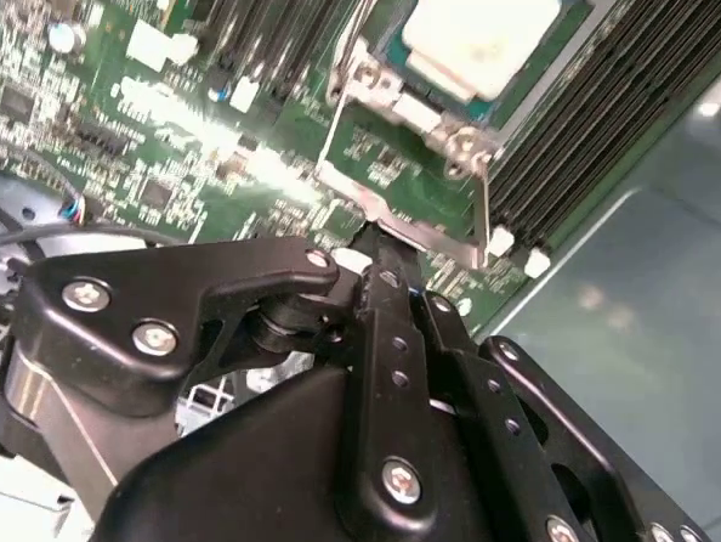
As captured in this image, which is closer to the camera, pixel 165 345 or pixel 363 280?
pixel 165 345

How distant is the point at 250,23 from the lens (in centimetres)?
16.5

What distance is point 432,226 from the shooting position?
21.2 cm

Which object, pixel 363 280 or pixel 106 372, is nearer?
pixel 106 372

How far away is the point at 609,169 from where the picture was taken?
0.648ft

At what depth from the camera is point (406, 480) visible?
0.063 meters

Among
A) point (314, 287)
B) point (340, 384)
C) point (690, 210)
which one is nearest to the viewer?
point (340, 384)

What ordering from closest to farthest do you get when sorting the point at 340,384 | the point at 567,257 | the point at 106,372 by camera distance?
1. the point at 106,372
2. the point at 340,384
3. the point at 567,257

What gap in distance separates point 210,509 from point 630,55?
201 mm

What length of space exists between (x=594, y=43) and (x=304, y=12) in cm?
10.5

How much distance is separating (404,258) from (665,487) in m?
0.097

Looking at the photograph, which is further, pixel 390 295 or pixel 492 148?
pixel 492 148

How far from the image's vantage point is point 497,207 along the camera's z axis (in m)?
0.205

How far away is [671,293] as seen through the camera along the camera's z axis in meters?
0.162

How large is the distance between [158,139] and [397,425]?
6.40 inches

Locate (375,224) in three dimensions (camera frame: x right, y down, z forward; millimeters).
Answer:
(5, -15, 155)

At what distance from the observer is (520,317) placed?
0.736 feet

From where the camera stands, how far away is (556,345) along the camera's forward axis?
196mm

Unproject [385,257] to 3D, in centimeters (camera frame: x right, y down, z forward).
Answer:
(0.7, -0.4, 14.0)

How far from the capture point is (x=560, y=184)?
200 millimetres

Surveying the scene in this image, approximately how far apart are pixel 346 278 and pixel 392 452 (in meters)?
0.064

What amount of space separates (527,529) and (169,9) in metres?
0.151

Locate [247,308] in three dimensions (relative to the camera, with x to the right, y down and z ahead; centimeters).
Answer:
(-2.3, 0.8, 9.8)
